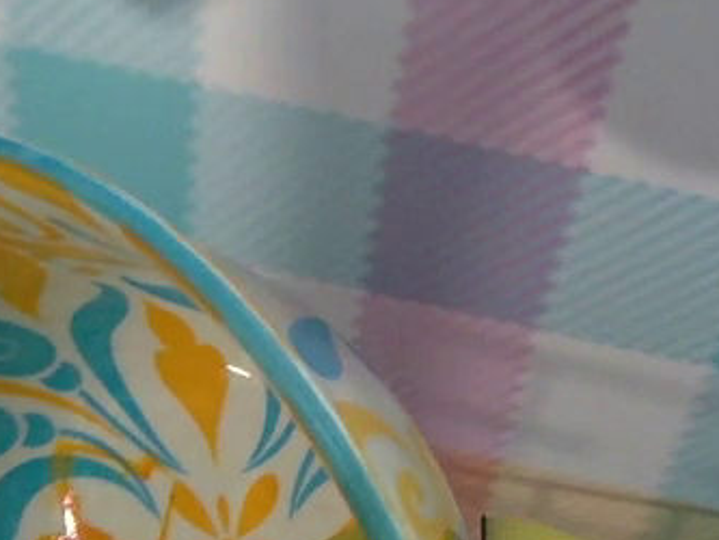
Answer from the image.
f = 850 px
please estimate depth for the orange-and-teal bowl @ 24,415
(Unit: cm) 13.4 cm.
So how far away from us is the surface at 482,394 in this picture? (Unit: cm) 43.4 cm.
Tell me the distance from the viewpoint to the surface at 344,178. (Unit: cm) 38.7 cm.
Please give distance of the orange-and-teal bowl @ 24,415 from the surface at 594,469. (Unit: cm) 36.7 cm.
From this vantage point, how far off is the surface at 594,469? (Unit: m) 0.445 m.
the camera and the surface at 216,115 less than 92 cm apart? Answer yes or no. Yes.
